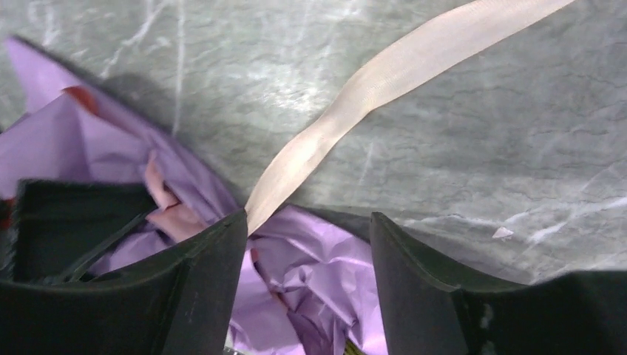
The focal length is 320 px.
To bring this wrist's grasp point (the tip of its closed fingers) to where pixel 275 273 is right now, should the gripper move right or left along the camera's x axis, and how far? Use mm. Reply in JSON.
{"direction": "left", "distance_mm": 22}

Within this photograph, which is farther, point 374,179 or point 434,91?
point 374,179

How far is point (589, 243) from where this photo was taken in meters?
0.15

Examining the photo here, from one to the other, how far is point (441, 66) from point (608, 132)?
71 mm

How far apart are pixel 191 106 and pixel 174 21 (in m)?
0.05

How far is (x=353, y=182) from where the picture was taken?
0.618 feet

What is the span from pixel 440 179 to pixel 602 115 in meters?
0.07

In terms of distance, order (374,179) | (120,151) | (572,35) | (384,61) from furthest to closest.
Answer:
(120,151)
(374,179)
(384,61)
(572,35)

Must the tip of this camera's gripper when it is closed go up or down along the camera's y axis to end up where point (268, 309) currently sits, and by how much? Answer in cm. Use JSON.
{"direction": "down", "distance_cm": 6.3}

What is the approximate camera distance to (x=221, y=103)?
0.19 meters

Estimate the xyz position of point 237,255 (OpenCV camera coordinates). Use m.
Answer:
(-0.032, 0.031, 0.126)

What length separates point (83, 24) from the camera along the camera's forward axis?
197mm

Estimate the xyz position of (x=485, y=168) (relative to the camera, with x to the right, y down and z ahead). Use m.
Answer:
(0.080, -0.004, 0.153)

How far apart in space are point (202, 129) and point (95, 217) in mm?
90

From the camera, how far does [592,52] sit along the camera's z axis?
0.375 feet

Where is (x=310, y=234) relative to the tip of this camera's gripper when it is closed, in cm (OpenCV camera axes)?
(0.1, 1.7, 4.9)

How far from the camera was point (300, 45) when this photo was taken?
0.15 meters

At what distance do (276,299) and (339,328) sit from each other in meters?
0.05

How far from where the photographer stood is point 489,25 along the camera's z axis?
0.12m

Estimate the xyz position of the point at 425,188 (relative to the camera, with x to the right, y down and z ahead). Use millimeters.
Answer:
(57, 7, 173)

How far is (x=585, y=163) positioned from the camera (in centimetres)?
13.6

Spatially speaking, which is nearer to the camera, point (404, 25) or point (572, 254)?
point (404, 25)

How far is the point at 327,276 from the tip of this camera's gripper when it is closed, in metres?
0.06

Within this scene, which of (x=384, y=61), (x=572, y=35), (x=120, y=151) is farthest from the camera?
(x=120, y=151)

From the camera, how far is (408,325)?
0.08 m

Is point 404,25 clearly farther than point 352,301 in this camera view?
No

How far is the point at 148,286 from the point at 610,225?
0.19m
